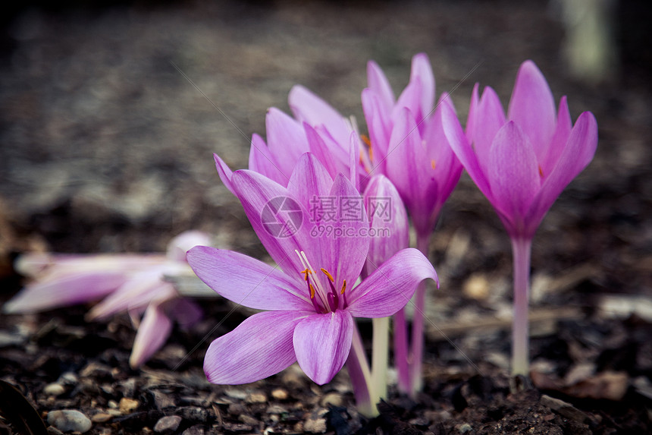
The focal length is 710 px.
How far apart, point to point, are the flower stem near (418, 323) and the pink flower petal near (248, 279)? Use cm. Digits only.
9.6

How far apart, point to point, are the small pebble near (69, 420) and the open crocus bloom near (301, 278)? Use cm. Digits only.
12.5

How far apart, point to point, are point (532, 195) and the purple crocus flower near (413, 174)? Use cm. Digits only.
5.3

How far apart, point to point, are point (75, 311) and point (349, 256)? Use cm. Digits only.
22.1

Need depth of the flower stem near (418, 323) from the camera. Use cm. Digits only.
34.0

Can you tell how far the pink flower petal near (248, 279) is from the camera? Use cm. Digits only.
28.8

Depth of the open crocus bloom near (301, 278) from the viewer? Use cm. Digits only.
30.0

